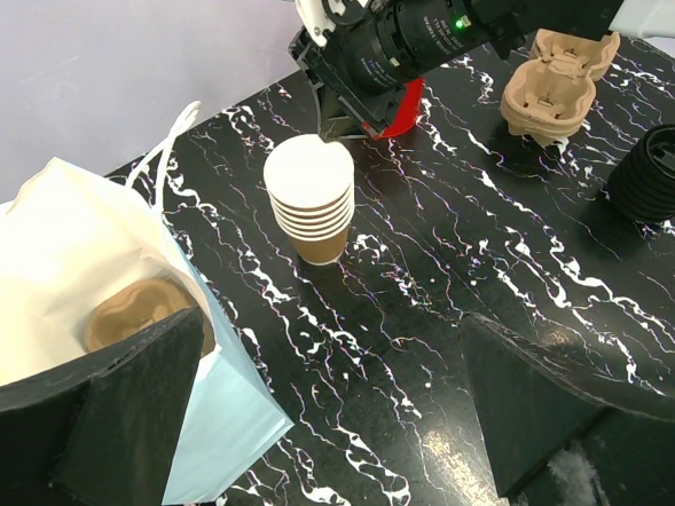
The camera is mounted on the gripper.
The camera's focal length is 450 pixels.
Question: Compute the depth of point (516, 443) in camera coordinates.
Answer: 10.2 cm.

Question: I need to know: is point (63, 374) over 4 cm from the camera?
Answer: Yes.

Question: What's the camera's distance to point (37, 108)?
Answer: 52.9 cm.

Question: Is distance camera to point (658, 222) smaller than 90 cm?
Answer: Yes.

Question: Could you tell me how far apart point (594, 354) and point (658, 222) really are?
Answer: 19.7 cm.

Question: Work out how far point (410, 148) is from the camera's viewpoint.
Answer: 64.1 cm.

